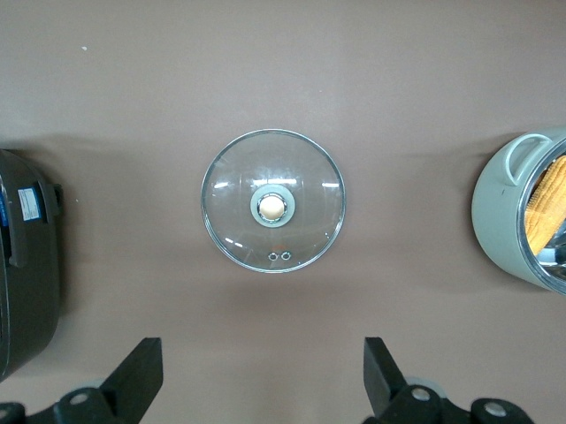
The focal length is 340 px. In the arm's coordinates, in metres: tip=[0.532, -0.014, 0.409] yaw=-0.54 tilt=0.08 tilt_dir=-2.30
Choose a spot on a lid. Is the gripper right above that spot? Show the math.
Lid: pixel (272, 202)
Going straight down, the gripper lands at: (282, 216)
Gap right in the image ≈ -0.016 m
Gap up in the image ≈ 0.022 m
Image right, in the arm's axes = (cos(yaw), sin(yaw)) = (cos(-0.54), sin(-0.54)) = (0.858, -0.514)
Image up, in the arm's axes = (-sin(yaw), cos(yaw)) = (0.514, 0.858)
Move = gap right × image right + gap up × image up = -0.016 × (0.858, -0.514) + 0.022 × (0.514, 0.858) = (-0.002, 0.027) m
Goal = tip + move = (0.532, -0.014) + (-0.002, 0.027) = (0.530, 0.013) m
Length of the move = √((-0.002)² + 0.027²) = 0.027 m
Lined up (within 0.02 m)? 0.027 ≥ 0.02, so no
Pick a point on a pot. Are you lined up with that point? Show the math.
Pot: pixel (508, 213)
Going straight down, the gripper lands at: (282, 216)
Gap right in the image ≈ 0.305 m
Gap up in the image ≈ 0.009 m
Image right, in the arm's axes = (cos(yaw), sin(yaw)) = (cos(-0.54), sin(-0.54)) = (0.858, -0.514)
Image up, in the arm's axes = (-sin(yaw), cos(yaw)) = (0.514, 0.858)
Move = gap right × image right + gap up × image up = 0.305 × (0.858, -0.514) + 0.009 × (0.514, 0.858) = (0.266, -0.149) m
Goal = tip + move = (0.532, -0.014) + (0.266, -0.149) = (0.798, -0.163) m
Length of the move = √(0.266² + (-0.149)²) = 0.305 m
Lined up (within 0.02 m)? 0.305 ≥ 0.02, so no
